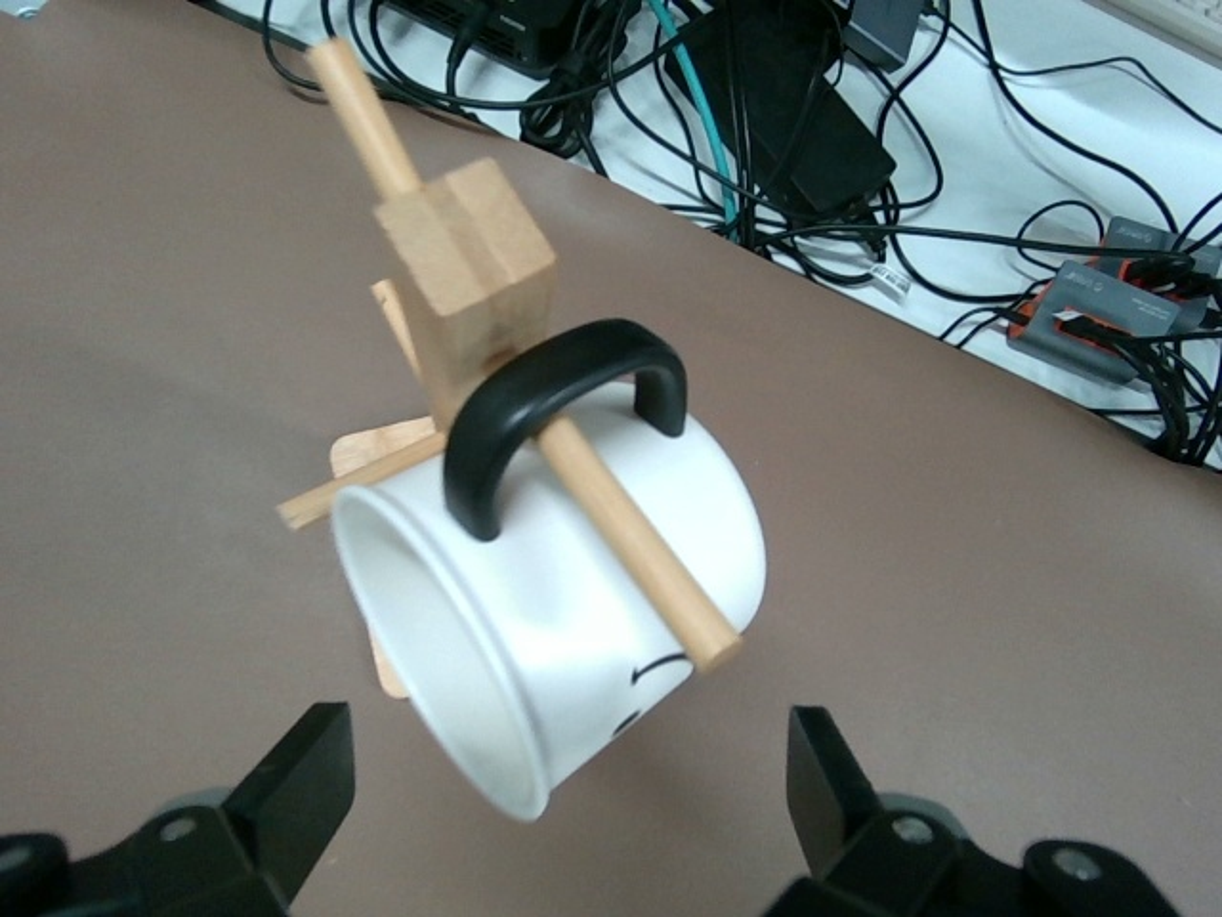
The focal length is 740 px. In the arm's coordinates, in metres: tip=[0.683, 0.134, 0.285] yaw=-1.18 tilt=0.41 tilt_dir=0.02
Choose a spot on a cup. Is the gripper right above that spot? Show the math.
Cup: at (573, 621)
Where the gripper would land: (570, 746)
Error right in the picture ≈ -0.001 m
Error up in the picture ≈ 0.026 m
Picture right, in the arm's axes = (cos(yaw), sin(yaw)) = (cos(-1.18), sin(-1.18)) = (0.381, -0.925)
Picture up, in the arm's axes = (-sin(yaw), cos(yaw)) = (0.925, 0.381)
Move = error right * picture right + error up * picture up = -0.001 * (0.381, -0.925) + 0.026 * (0.925, 0.381) = (0.024, 0.011) m
Target = tip + move = (0.683, 0.134) + (0.024, 0.011) = (0.707, 0.145) m
Distance to move = sqrt(0.024^2 + 0.011^2) = 0.026 m
Lined up (within 0.02 m)? 0.026 >= 0.02, so no
